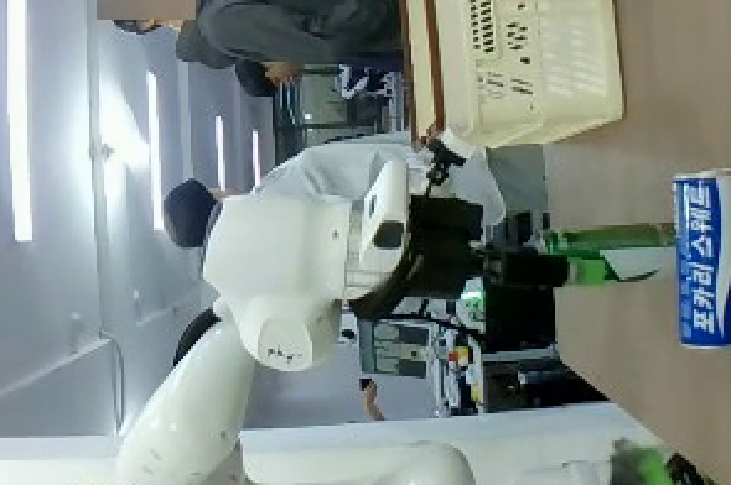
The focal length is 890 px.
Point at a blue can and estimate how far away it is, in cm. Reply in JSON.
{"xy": [712, 246], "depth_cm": 63.5}
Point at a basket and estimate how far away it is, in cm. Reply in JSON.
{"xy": [514, 60], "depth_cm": 91.0}
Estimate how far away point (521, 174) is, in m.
2.43
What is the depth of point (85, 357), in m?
3.84
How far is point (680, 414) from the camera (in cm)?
81.0
